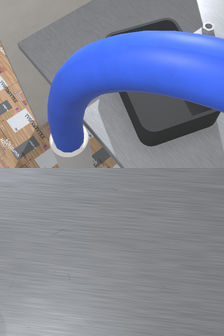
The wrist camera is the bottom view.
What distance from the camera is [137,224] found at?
20.9cm

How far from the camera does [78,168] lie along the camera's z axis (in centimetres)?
21.7

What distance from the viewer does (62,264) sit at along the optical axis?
21.9 cm

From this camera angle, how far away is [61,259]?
0.718 ft

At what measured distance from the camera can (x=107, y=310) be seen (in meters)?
0.213

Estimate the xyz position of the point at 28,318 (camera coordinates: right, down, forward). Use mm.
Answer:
(-60, 48, 223)

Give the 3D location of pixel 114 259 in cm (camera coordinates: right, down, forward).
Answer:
(0.2, 0.6, 21.2)

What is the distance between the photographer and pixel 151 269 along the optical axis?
20.8cm

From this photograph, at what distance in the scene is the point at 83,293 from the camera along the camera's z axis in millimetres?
216

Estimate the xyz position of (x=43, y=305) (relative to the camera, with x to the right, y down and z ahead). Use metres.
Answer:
(-0.050, 0.039, 0.221)

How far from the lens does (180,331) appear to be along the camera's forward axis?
0.671 ft

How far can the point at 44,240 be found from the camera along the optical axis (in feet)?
0.725
